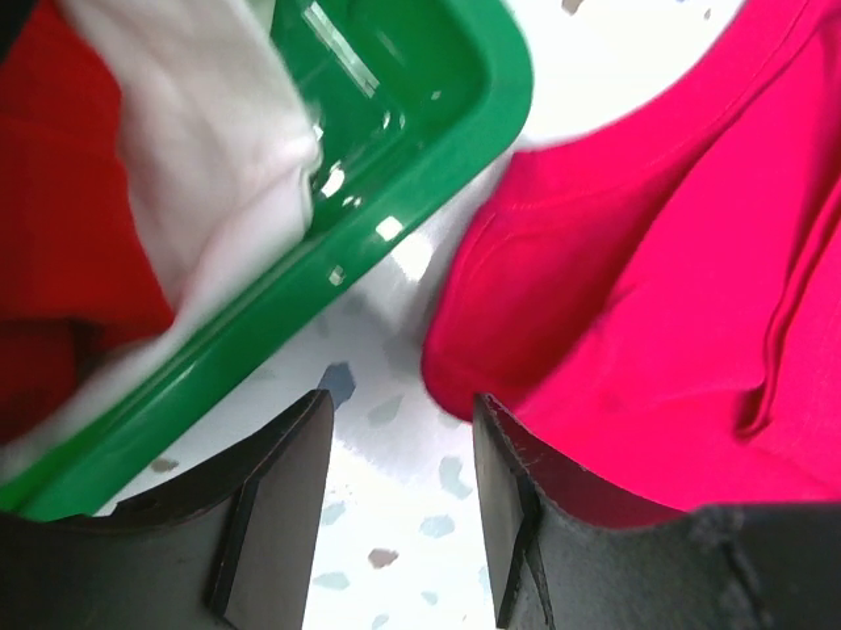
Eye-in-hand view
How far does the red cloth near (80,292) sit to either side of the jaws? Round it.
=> 6 cm to the left.
